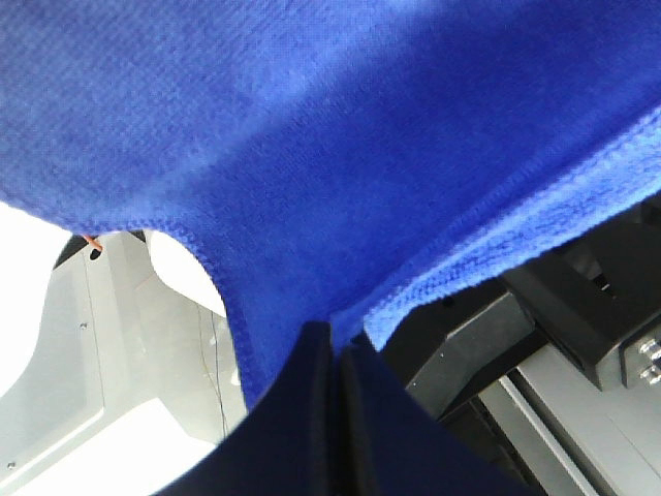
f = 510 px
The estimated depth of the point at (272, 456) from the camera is 6.7 cm.
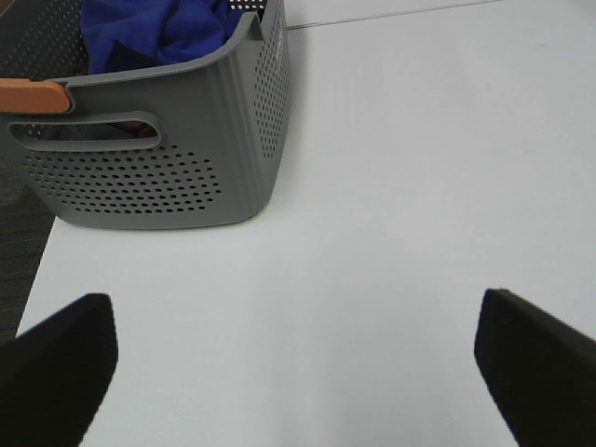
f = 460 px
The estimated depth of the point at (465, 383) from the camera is 34.4 cm.
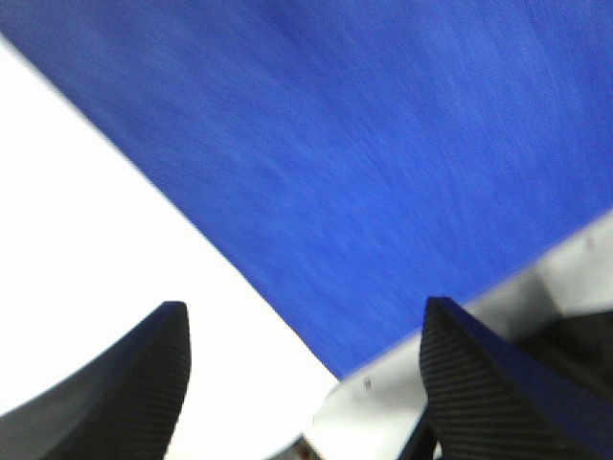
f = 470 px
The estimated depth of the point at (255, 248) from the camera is 24.0 cm.
